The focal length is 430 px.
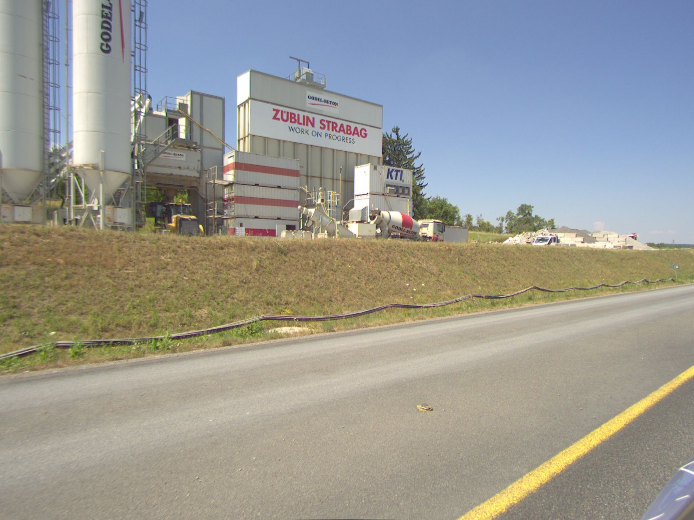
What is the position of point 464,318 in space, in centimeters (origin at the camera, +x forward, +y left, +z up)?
(1088, -297, -141)

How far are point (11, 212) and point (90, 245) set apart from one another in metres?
17.0

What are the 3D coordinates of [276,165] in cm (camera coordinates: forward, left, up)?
(3672, 602, 775)

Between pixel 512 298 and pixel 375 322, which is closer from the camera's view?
pixel 375 322

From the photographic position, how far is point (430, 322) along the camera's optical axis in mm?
10232

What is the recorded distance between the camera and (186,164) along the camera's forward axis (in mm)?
34710

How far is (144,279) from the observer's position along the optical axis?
1106cm

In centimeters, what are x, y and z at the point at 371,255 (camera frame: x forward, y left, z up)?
(1742, -98, 20)

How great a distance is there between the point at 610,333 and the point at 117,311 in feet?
34.4

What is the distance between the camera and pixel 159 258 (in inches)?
476

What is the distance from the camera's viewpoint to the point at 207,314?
10.7 m

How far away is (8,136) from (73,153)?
349cm

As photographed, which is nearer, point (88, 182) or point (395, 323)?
point (395, 323)

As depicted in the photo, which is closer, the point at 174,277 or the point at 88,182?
the point at 174,277

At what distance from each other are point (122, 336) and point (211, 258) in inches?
173

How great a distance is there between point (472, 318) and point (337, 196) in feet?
116

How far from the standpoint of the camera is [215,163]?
37.2 m

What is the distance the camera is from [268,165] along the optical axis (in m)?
36.3

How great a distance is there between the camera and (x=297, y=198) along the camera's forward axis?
37988mm

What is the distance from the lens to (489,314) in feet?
37.7

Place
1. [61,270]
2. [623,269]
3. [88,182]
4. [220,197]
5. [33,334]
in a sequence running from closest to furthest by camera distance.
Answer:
[33,334] → [61,270] → [88,182] → [623,269] → [220,197]

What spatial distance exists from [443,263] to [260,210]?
2048 cm

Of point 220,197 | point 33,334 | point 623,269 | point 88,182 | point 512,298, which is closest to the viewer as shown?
point 33,334
